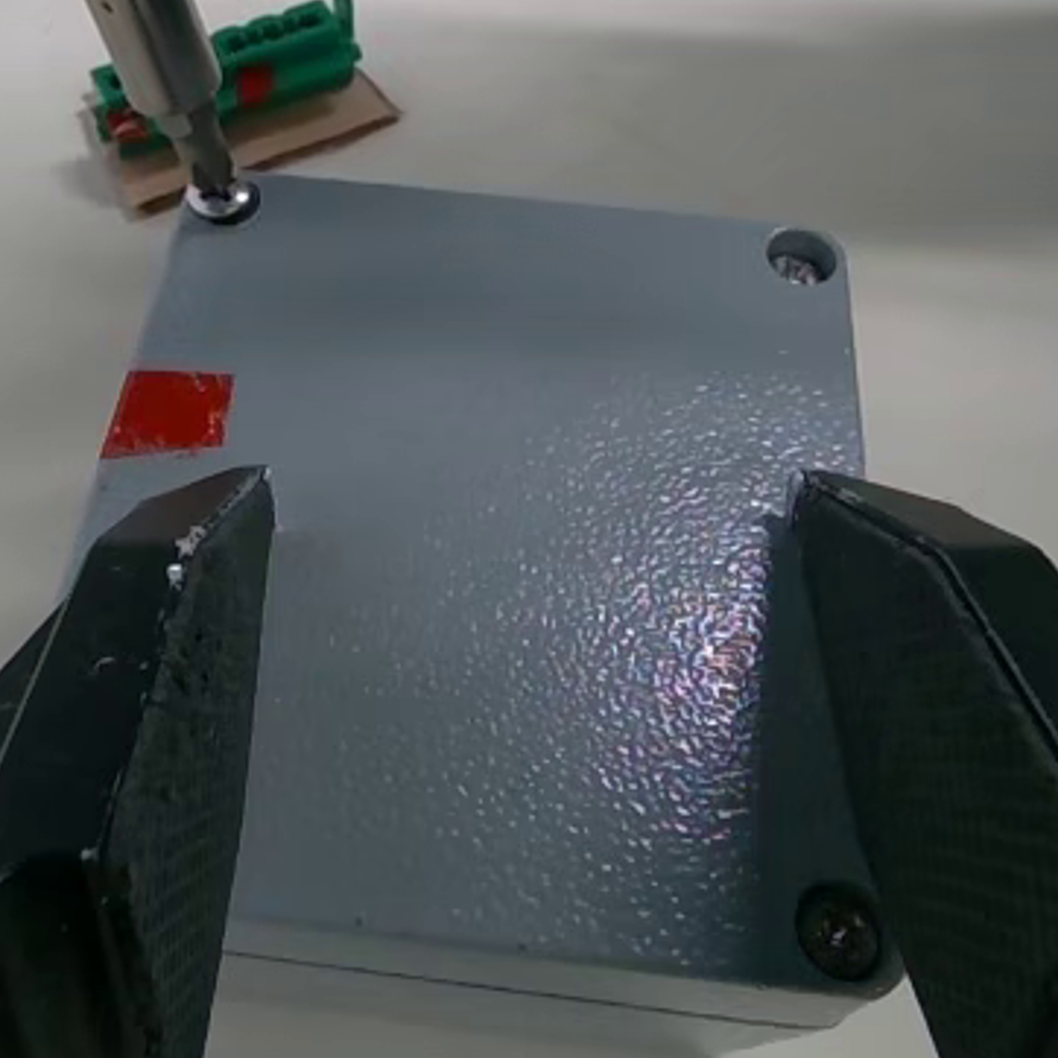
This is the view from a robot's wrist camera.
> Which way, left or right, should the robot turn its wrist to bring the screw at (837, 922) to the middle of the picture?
right
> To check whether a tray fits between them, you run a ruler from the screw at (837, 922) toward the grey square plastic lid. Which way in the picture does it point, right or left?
left
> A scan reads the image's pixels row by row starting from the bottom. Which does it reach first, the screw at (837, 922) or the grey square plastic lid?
the screw
